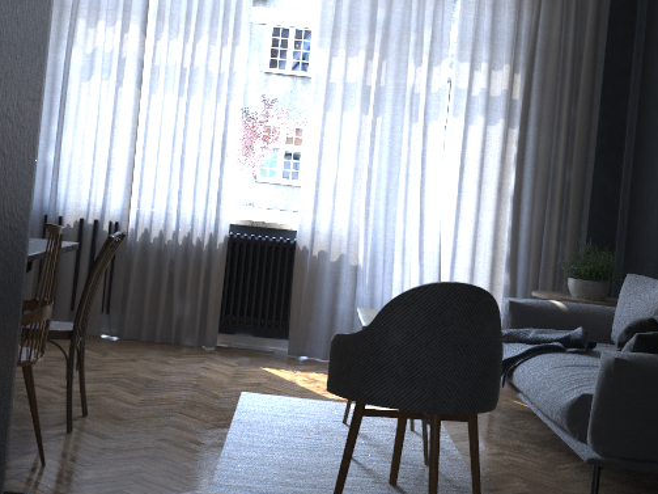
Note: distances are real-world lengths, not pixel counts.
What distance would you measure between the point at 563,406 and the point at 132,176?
144 inches

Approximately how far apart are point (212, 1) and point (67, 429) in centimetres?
351

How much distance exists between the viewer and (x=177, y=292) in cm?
740

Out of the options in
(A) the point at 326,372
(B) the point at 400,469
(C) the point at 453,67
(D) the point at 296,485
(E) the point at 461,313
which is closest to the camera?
(E) the point at 461,313

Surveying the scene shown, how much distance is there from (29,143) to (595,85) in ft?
19.5

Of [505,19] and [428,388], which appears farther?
[505,19]

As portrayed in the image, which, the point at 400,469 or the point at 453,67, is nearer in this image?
the point at 400,469

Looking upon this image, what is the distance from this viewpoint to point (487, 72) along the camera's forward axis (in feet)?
24.3

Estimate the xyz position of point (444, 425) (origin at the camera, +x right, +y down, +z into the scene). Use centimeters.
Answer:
(55, 86, 574)

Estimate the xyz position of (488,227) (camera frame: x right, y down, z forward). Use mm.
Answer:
(1011, -129, 7447)

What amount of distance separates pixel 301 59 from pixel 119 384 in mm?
2854

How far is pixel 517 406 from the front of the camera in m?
6.50

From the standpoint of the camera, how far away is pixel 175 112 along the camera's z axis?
7.37 metres

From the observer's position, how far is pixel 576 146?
7.39 metres

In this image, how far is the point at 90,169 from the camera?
7423mm

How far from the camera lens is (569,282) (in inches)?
263

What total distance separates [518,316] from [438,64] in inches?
74.0

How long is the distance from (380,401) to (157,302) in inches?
143

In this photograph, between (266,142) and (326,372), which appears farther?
(266,142)

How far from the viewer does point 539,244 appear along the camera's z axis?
24.3 ft

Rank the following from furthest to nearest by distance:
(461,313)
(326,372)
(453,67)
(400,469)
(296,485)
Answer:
1. (453,67)
2. (326,372)
3. (400,469)
4. (296,485)
5. (461,313)

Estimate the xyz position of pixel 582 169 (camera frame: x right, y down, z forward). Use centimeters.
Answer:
(160, -49, 740)

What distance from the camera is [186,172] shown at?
7.36 metres
